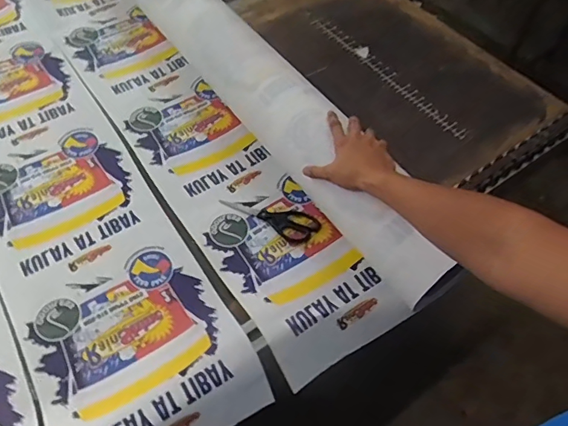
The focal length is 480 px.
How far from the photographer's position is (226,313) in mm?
783

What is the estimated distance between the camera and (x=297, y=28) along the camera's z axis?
131.5 cm

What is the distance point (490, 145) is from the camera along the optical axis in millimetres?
1062

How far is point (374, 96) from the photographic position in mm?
1124

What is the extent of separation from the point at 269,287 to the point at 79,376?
329mm

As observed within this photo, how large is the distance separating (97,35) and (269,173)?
2.168 feet

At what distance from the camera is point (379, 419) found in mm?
1433

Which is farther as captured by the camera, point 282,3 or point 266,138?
point 282,3

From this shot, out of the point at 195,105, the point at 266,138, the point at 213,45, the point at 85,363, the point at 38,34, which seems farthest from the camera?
the point at 38,34

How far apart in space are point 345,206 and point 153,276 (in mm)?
358

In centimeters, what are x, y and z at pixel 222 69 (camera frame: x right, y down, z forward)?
(-12.7, -29.8, 98.5)

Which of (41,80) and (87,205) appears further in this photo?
(41,80)

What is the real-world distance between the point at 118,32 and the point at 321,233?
82.7cm

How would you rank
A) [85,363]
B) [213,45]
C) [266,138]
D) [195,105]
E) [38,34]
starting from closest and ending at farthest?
[85,363] < [266,138] < [213,45] < [195,105] < [38,34]

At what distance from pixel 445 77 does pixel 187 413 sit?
914 millimetres

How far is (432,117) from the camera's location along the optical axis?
3.507ft

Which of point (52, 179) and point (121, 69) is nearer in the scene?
point (52, 179)

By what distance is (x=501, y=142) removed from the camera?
1050 mm

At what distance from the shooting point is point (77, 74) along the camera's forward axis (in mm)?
1150

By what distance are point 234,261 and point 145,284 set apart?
0.524 feet

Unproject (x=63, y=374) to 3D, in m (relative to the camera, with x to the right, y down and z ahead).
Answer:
(-0.342, 0.251, 0.726)

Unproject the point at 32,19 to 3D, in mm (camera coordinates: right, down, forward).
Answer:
(-677, -523, 1269)

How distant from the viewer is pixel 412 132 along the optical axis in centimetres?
109.6
